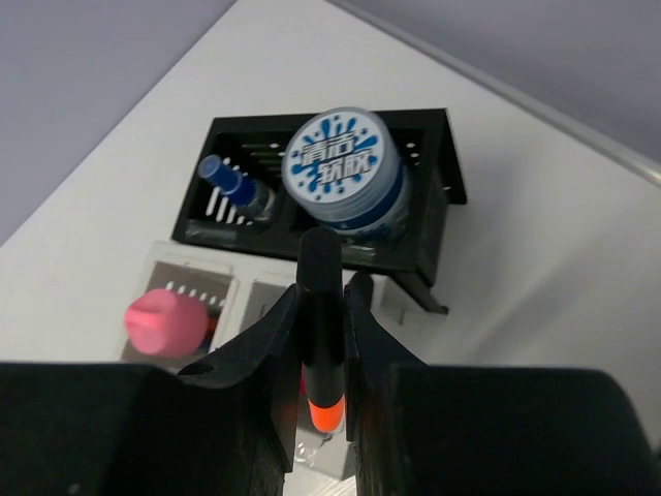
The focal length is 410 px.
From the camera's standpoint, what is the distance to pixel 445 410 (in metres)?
0.032

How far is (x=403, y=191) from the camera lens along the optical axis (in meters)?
0.238

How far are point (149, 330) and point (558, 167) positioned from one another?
1.107ft

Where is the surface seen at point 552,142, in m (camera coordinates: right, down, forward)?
(0.185, -0.090, 0.351)

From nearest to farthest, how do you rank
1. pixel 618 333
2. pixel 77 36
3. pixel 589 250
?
pixel 618 333
pixel 589 250
pixel 77 36

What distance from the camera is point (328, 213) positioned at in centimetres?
22.1

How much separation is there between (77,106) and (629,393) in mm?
702

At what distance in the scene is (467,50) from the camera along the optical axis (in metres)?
0.435

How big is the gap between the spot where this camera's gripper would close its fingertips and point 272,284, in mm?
108

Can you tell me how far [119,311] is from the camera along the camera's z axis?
18.69 inches

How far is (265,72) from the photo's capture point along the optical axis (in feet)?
1.711

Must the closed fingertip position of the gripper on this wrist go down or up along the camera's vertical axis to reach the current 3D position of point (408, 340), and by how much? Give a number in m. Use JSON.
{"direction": "down", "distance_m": 0.061}

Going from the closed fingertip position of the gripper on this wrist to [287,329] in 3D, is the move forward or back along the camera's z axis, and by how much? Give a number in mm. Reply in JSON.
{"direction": "back", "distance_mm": 48}

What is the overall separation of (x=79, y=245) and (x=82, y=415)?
0.613 m

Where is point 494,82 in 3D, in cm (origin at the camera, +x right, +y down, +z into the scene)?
(15.5, -16.3, 40.4)

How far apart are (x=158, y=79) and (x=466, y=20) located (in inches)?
17.76

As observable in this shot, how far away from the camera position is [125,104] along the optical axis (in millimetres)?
602

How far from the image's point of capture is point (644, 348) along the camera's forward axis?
10.85 inches

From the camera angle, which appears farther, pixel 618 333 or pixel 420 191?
pixel 618 333

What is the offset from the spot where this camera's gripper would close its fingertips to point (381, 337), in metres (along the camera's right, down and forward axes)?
(0.016, 0.003, -0.054)

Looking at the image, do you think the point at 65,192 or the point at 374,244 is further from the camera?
the point at 65,192

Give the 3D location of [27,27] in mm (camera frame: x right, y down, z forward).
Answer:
(-372, -259, 479)

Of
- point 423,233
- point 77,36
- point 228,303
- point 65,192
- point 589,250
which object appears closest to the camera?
point 423,233

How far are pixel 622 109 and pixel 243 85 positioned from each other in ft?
1.386

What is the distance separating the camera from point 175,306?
0.254 m

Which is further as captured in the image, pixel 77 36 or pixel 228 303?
pixel 77 36

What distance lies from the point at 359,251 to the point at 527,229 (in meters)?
0.173
